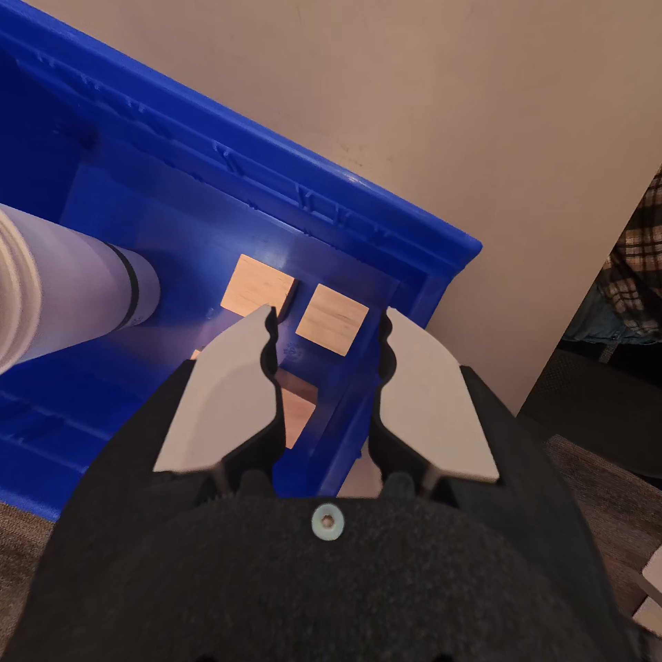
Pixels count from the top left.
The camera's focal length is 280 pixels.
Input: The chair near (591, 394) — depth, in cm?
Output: I'd estimate 29.4 centimeters.
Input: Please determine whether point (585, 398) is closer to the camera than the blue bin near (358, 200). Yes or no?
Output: no
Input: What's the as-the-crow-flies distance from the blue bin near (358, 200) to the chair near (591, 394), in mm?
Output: Roughly 334 millimeters in a straight line.
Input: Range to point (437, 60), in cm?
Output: Roughly 20.7 centimeters.
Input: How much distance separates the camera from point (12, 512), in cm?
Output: The depth is 108.7 centimeters.
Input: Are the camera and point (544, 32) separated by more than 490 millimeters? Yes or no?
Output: no
